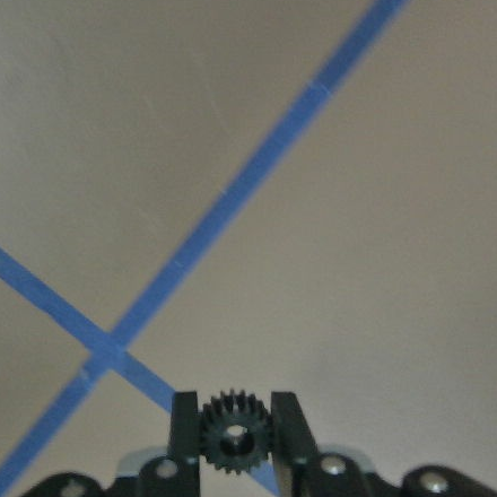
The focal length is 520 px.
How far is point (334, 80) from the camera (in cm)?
20.4
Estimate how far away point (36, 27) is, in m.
0.204
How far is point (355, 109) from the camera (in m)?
0.206
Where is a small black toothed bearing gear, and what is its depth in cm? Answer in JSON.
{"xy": [234, 421], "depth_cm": 14.5}
